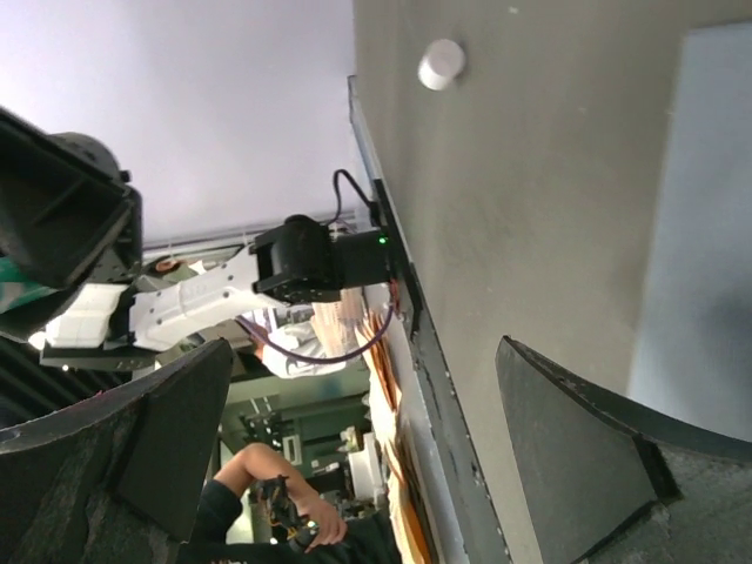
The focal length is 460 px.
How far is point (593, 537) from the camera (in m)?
0.086
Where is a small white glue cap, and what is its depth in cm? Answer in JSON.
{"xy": [442, 64], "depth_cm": 24.5}
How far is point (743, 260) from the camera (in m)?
0.104
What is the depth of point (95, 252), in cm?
19.9
